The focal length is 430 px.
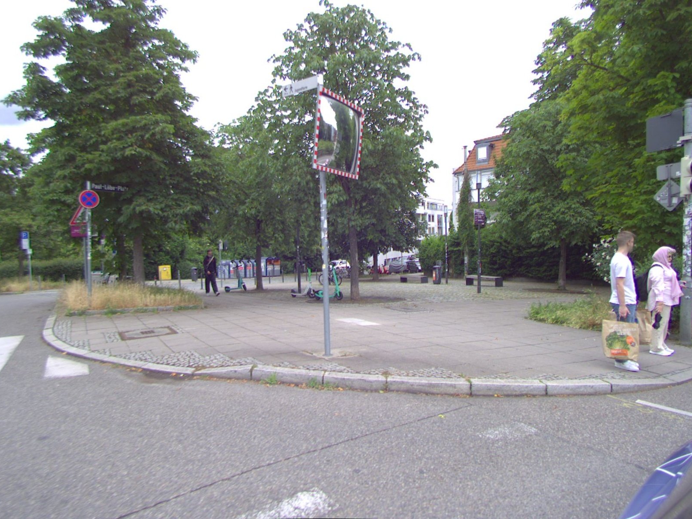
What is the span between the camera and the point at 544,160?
1948 centimetres

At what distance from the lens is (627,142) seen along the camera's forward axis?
1089 cm

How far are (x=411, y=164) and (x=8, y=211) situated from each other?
89.4ft

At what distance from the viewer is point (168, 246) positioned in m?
37.7

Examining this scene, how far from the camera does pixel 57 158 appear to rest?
32.9 feet

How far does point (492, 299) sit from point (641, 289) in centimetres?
812

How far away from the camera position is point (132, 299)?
10435mm

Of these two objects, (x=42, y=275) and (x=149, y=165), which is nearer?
(x=149, y=165)

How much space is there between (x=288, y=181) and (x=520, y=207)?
12.3m

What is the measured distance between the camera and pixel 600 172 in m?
10.7

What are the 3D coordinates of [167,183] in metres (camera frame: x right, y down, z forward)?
(-4.53, -1.84, 10.64)

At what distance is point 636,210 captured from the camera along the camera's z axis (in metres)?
9.48

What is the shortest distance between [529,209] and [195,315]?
15873 millimetres

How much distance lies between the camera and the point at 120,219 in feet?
35.8

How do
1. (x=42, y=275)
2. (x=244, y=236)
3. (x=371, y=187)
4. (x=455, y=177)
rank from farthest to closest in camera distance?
1. (x=455, y=177)
2. (x=42, y=275)
3. (x=244, y=236)
4. (x=371, y=187)

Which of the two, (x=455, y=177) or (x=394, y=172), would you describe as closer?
(x=394, y=172)

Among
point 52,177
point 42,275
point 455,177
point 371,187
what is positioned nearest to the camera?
point 52,177

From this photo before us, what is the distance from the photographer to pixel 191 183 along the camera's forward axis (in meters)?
11.1

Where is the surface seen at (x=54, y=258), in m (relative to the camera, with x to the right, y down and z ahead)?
(-24.77, -0.06, 35.28)

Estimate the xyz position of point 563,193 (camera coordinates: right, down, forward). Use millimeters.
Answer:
(9530, -2812, 19311)

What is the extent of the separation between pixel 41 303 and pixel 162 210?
28.8 ft

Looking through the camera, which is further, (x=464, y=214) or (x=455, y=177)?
(x=455, y=177)

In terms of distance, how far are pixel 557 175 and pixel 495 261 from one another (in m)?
11.7
